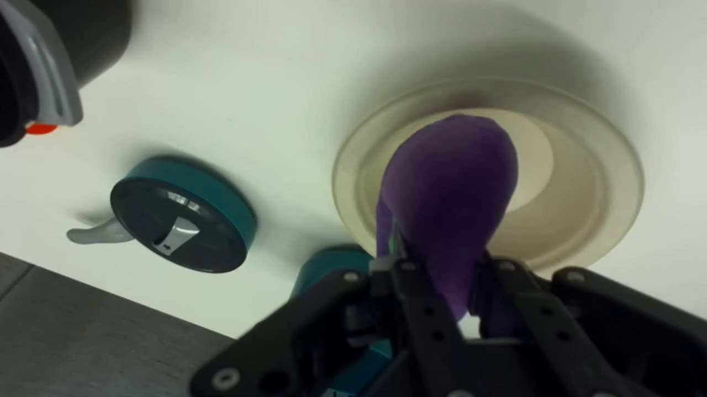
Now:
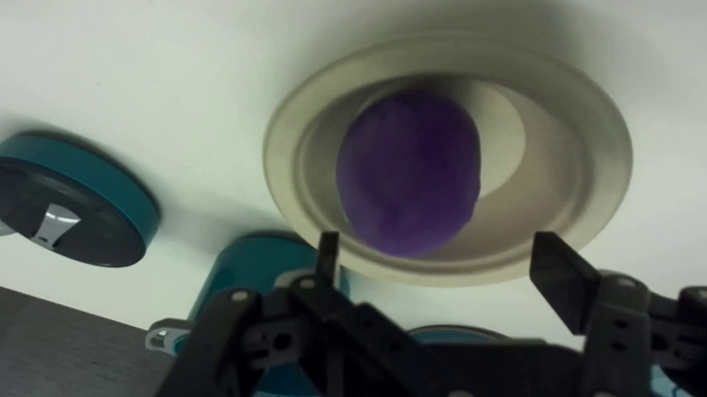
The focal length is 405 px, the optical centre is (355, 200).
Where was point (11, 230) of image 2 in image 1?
[130, 238]
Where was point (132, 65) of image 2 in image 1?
[261, 106]
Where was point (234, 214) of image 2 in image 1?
[322, 229]
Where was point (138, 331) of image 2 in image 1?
[200, 333]
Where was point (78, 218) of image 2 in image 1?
[198, 230]
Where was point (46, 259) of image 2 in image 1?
[142, 264]
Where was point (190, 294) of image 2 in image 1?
[266, 299]
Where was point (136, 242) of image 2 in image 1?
[240, 251]
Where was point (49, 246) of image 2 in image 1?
[168, 252]
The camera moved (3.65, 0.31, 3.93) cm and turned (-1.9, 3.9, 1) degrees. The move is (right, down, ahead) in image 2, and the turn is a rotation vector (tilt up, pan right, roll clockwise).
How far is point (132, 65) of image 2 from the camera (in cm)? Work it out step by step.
In image 1: (261, 106)
Lens distortion: small
Without the rotation = (261, 106) rotated by (1.9, -3.9, -1) degrees = (229, 92)
Disparity in x = 229 - 132 = 97 px
Pixels from centre = 229 - 355 = -126 px
Depth = (focal length · move right - pixels from centre · move ahead) / disparity = (405 · 3.65 - (-126) · 3.93) / 97 = (1478.25 - (-495.18)) / 97 = 1973.43 / 97 = 20.3 cm
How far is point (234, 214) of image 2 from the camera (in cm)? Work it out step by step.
In image 1: (322, 229)
Lens distortion: small
Without the rotation = (322, 229) rotated by (1.9, -3.9, -1) degrees = (295, 217)
Disparity in x = 295 - 234 = 61 px
Pixels from centre = 295 - 355 = -60 px
Depth = (focal length · move right - pixels from centre · move ahead) / disparity = (405 · 3.65 - (-60) · 3.93) / 61 = (1478.25 - (-235.8)) / 61 = 1714.05 / 61 = 28.1 cm
